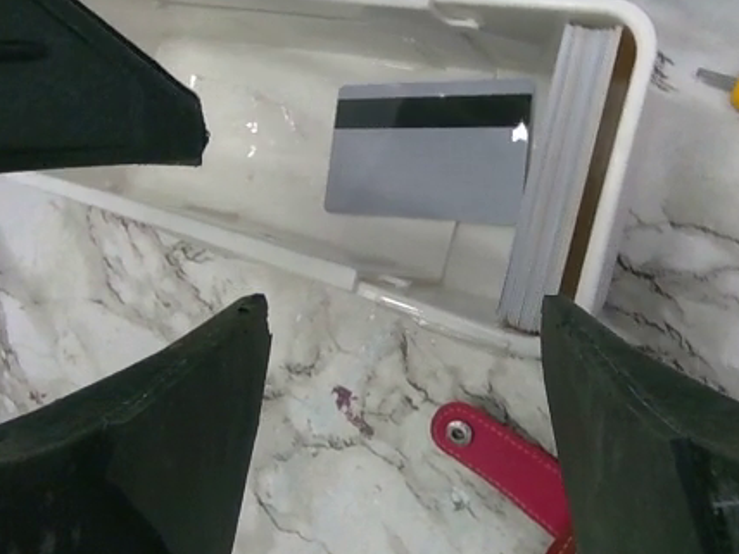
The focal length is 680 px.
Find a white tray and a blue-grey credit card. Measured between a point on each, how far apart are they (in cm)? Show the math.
White tray: pixel (268, 50), depth: about 30.9 cm
Blue-grey credit card: pixel (420, 149), depth: about 27.0 cm
Difference in the image plane: about 8.6 cm
Depth difference = 30.9 - 27.0 = 3.9 cm
Straight-line distance = sqrt(difference in the image plane^2 + depth difference^2) = sqrt(8.6^2 + 3.9^2) = 9.4 cm
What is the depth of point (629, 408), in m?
0.085
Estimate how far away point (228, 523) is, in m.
0.120
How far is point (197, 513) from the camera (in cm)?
10.4
